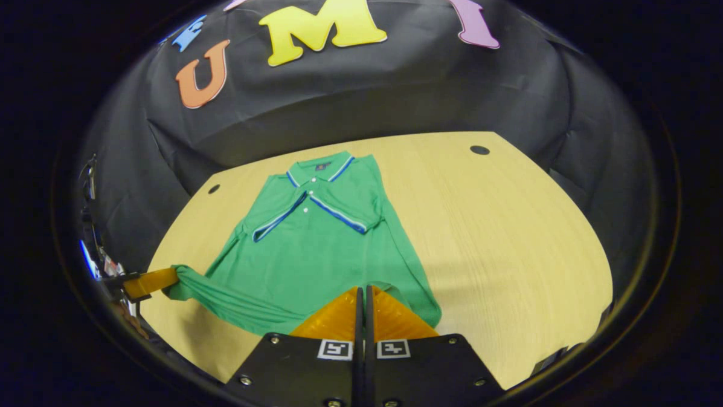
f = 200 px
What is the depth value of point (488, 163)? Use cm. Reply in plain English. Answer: Approximately 37.9 centimetres.
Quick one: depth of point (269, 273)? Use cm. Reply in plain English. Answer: Roughly 25.7 centimetres from the viewpoint.
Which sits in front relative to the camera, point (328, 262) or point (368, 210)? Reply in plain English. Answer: Looks like point (328, 262).
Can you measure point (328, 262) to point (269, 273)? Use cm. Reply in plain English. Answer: Roughly 9.9 centimetres in a straight line.
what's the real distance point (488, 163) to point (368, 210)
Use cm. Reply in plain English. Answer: The distance is about 31.9 centimetres.
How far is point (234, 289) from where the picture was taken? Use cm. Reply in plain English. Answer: Roughly 23.3 centimetres.
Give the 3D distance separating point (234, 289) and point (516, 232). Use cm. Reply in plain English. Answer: Roughly 46.4 centimetres in a straight line.
